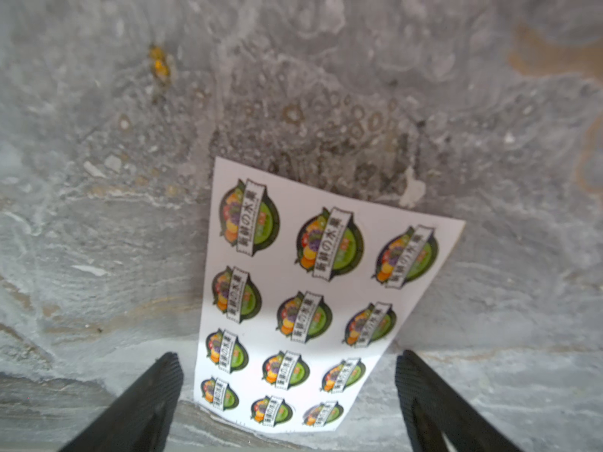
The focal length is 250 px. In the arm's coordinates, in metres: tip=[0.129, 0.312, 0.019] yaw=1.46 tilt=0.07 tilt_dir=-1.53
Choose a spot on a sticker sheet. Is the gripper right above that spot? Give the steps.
Sticker sheet: pixel (323, 266)
Going straight down, the gripper lands at: (293, 350)
Error right in the picture ≈ 0.010 m
Error up in the picture ≈ 0.039 m
Picture right, in the arm's axes = (cos(yaw), sin(yaw)) = (cos(1.46), sin(1.46)) = (0.111, 0.994)
Picture up, in the arm's axes = (-sin(yaw), cos(yaw)) = (-0.994, 0.111)
Move = error right * picture right + error up * picture up = 0.010 * (0.111, 0.994) + 0.039 * (-0.994, 0.111) = (-0.038, 0.014) m
New position = tip + move = (0.129, 0.312) + (-0.038, 0.014) = (0.091, 0.326) m
Length of the move = sqrt((-0.038)^2 + 0.014^2) = 0.040 m
Lined up (within 0.02 m)? 0.040 >= 0.02, so no
